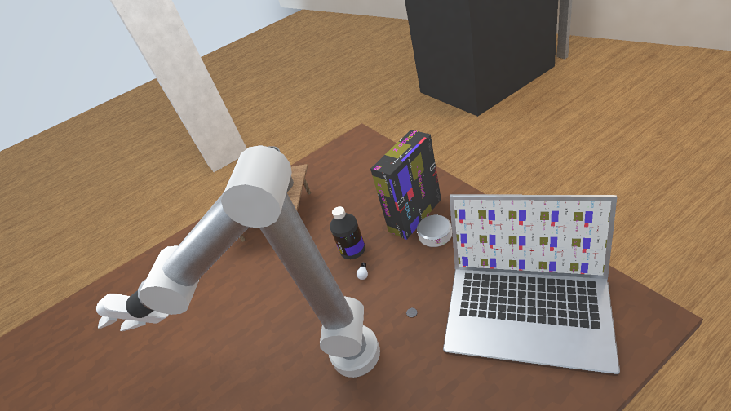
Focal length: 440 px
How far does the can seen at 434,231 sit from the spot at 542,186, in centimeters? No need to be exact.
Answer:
about 134 cm
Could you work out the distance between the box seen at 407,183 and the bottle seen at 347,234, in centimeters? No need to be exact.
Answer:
about 19 cm
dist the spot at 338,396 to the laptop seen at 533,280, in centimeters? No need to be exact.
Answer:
about 47 cm
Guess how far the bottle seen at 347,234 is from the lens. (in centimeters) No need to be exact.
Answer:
about 106 cm
